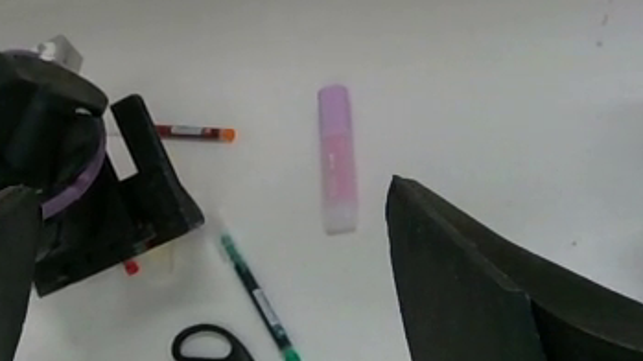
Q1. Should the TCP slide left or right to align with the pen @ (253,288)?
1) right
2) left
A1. 1

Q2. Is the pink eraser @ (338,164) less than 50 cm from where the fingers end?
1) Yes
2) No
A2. 1

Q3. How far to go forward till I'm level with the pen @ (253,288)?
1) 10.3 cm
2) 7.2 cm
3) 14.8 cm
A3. 3

